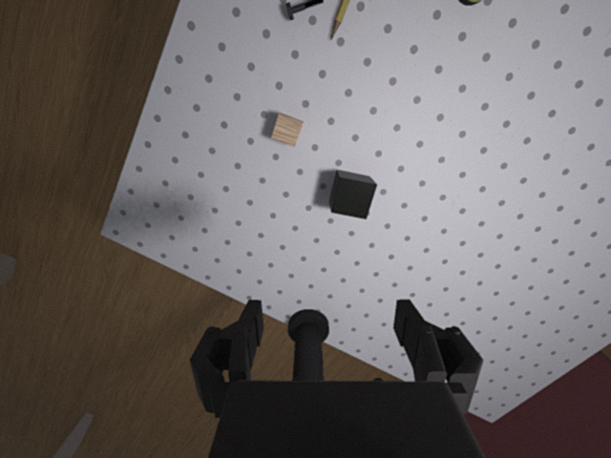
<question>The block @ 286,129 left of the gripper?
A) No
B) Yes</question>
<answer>B</answer>
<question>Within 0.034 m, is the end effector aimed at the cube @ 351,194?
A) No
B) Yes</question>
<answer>A</answer>
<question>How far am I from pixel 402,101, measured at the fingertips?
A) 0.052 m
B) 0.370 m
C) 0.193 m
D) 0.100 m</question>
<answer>B</answer>
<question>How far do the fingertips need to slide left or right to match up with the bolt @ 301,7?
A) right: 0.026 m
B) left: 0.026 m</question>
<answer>B</answer>
